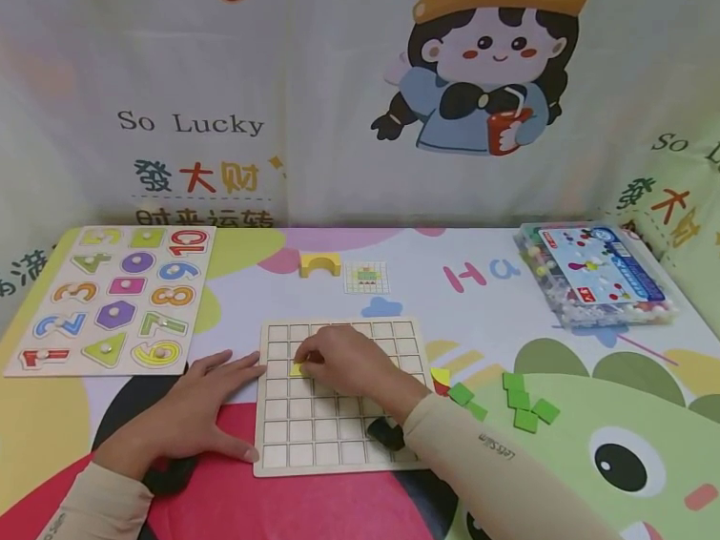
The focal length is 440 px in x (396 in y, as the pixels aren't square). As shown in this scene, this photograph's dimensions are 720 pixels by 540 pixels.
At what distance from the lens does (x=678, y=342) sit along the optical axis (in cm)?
65.2

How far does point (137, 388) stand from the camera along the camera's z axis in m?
0.540

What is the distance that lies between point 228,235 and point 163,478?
0.414 metres

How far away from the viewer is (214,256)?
694 millimetres

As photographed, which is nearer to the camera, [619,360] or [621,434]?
[621,434]

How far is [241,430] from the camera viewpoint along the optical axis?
50.9 centimetres

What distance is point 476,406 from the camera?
1.842ft

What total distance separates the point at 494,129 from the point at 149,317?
0.590 m

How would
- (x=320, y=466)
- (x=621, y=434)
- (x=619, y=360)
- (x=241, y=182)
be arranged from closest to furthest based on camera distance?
(x=320, y=466), (x=621, y=434), (x=619, y=360), (x=241, y=182)

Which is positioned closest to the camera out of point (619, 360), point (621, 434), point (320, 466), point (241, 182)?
point (320, 466)

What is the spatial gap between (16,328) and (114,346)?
0.497 feet

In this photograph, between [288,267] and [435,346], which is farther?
[288,267]

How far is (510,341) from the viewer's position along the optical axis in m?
0.633

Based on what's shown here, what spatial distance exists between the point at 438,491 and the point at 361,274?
13.31 inches

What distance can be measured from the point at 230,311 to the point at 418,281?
0.289 m

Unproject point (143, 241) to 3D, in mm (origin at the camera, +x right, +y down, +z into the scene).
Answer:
(-354, -51, 697)

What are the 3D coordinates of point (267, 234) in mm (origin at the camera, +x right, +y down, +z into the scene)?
(-163, -69, 760)

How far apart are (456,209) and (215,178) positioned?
0.436 metres

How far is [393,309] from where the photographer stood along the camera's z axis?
0.655 meters

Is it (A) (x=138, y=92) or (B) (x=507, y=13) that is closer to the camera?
(B) (x=507, y=13)

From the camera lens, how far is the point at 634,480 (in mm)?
521

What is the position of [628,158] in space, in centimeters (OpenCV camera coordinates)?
(42.9, -20.0, 72.8)

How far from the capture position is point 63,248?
0.682 m
